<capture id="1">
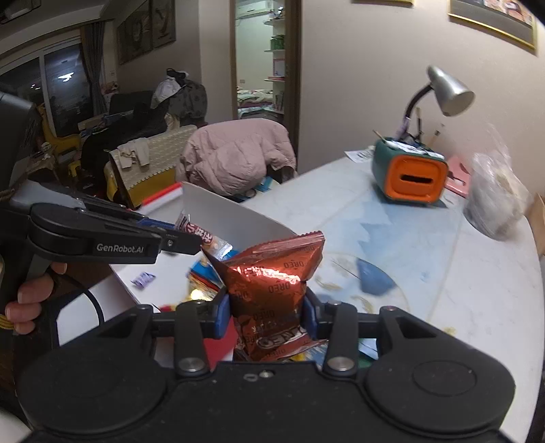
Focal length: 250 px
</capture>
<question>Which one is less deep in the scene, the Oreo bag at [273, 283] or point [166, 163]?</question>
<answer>the Oreo bag at [273, 283]</answer>
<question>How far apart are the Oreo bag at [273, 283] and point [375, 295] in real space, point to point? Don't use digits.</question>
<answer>thirteen inches</answer>
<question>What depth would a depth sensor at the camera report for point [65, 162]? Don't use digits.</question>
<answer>one hundred seventeen inches</answer>
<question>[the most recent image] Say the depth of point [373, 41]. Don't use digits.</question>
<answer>thirty-one inches</answer>
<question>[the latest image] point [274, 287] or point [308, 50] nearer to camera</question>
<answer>point [274, 287]</answer>
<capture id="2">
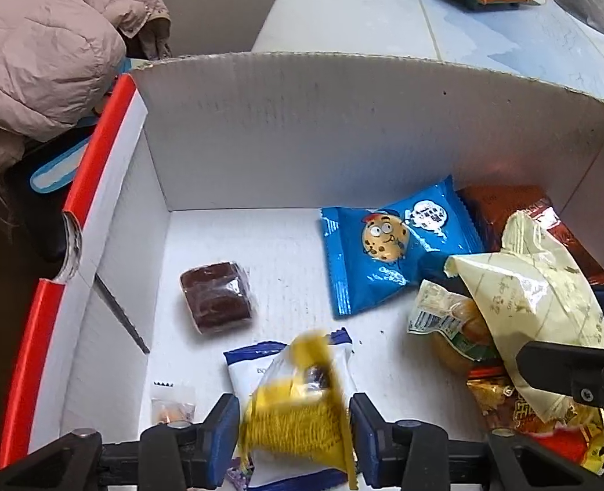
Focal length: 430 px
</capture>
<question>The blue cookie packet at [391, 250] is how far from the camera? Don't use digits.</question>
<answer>nine inches</answer>
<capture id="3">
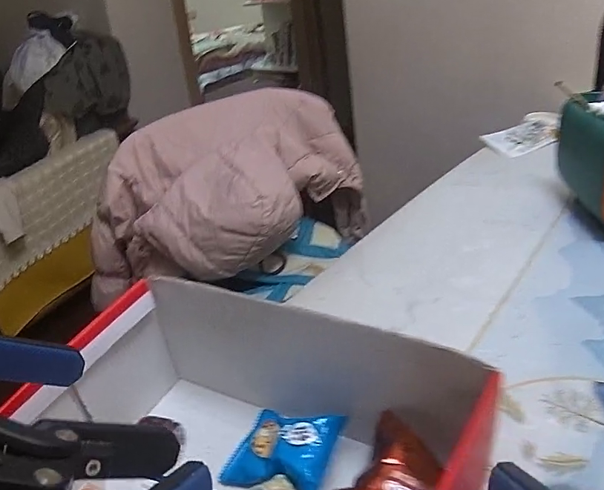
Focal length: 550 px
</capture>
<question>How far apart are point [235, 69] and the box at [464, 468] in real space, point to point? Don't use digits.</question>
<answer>one hundred thirty-eight inches</answer>
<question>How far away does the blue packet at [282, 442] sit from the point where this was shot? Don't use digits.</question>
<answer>fourteen inches</answer>
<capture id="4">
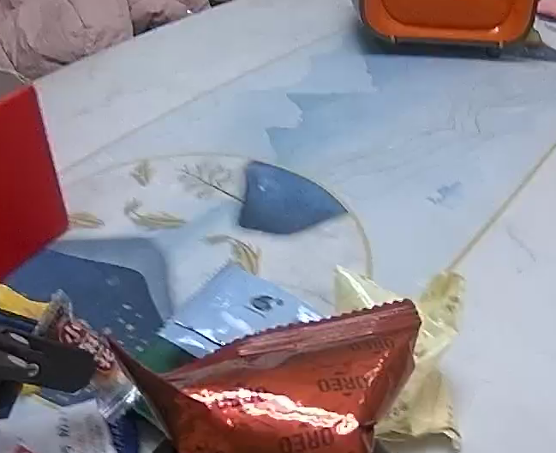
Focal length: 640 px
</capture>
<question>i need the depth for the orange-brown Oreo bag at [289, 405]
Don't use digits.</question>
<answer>five inches</answer>
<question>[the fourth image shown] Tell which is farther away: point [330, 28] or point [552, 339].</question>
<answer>point [330, 28]</answer>
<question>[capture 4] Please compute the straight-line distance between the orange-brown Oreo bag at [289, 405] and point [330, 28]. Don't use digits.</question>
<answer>twenty-five inches</answer>
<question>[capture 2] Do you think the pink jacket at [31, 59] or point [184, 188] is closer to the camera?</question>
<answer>point [184, 188]</answer>
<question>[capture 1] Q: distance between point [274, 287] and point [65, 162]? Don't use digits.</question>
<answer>one hundred seventy-six inches</answer>
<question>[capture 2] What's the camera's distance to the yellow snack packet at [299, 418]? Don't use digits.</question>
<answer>five inches</answer>
